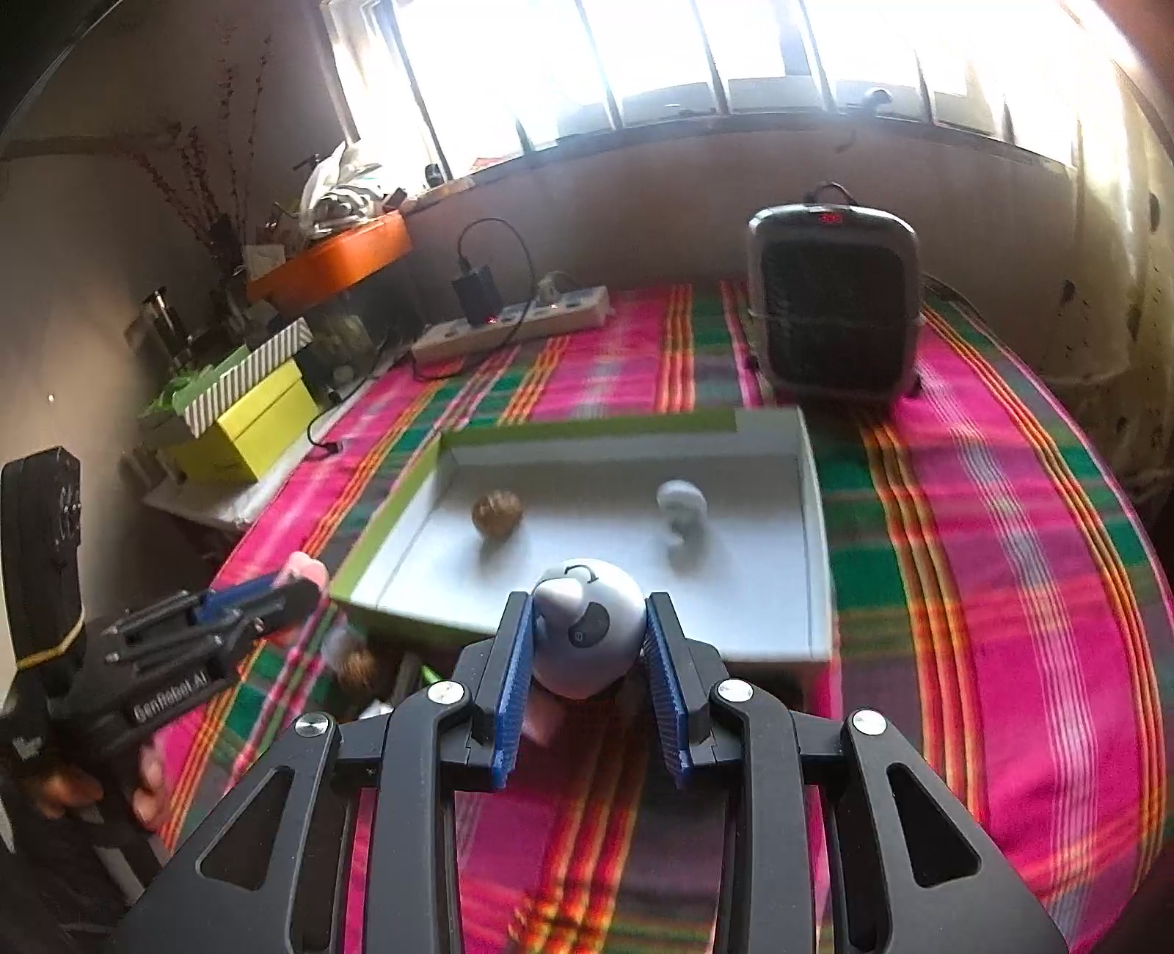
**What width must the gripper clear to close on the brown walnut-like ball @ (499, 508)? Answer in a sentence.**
I'd say 3.0 centimetres.

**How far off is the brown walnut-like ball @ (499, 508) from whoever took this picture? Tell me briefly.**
Around 25.1 centimetres.

